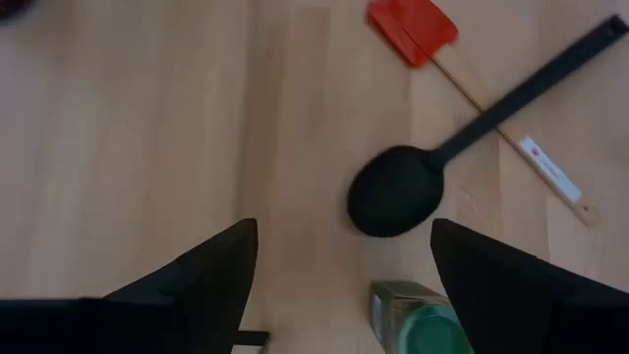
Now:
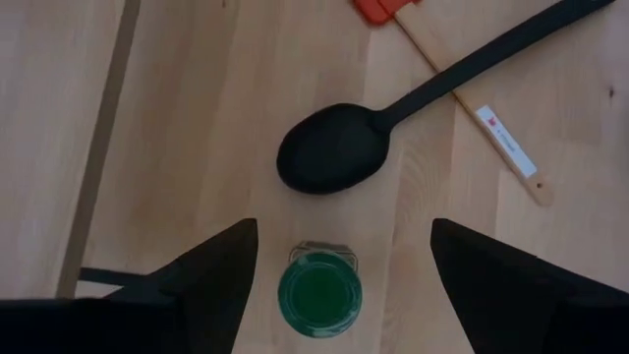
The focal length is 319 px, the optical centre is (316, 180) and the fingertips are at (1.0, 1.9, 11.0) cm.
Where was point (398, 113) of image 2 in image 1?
[448, 151]
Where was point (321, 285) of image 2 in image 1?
[435, 338]
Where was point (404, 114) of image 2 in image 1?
[454, 152]
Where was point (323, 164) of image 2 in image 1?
[390, 206]
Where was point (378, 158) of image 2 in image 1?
[436, 195]
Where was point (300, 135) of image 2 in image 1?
[365, 178]
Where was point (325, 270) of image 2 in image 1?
[435, 322]
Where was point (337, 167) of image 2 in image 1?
[402, 208]
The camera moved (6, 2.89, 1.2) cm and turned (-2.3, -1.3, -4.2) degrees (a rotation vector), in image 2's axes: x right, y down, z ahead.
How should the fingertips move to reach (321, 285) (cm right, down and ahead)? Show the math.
Same point in image 1: (435, 338)
Lens distortion: small
With the camera's turn undone = (435, 338) rotated by (2.3, 1.3, 4.2) degrees = (430, 332)
Shift in x = 430 - 321 = 109 px
Pixels from centre = 430 - 316 = 114 px
Depth = (focal length × move right - pixels from centre × move ahead) / shift = (319 × 6 - 114 × 1.2) / 109 = (1914 - 136.8) / 109 = 1777.2 / 109 = 16.3 cm
Right of the camera = (x - centre x) × depth / focal length = (321 - 316) × 16.3 / 319 = 0.3 cm
Down from the camera = (y - centre y) × depth / focal length = (285 - 180) × 16.3 / 319 = 5.4 cm
Offset = (right, down, depth) - fingertips = (0.3, 5.4, 16.3) - (1.0, 1.9, 11.0) = (-0.7, 3.5, 5.3) cm
Between the fingers? no
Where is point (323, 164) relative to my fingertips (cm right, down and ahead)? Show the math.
Same point in image 1: (390, 206)
Lens distortion: small
With the camera's turn undone = (390, 206) rotated by (2.3, 1.3, 4.2) degrees = (396, 199)
Shift in x = 396 - 323 = 73 px
Pixels from centre = 396 - 316 = 80 px
Depth = (focal length × move right - pixels from centre × move ahead) / shift = (319 × 6 - 80 × 1.2) / 73 = (1914 - 96) / 73 = 1818 / 73 = 24.9 cm
Right of the camera = (x - centre x) × depth / focal length = (323 - 316) × 24.9 / 319 = 0.5 cm
Down from the camera = (y - centre y) × depth / focal length = (164 - 180) × 24.9 / 319 = -1.2 cm
Offset = (right, down, depth) - fingertips = (0.5, -1.2, 24.9) - (1.0, 1.9, 11.0) = (-0.5, -3.1, 13.9) cm
Between the fingers? no
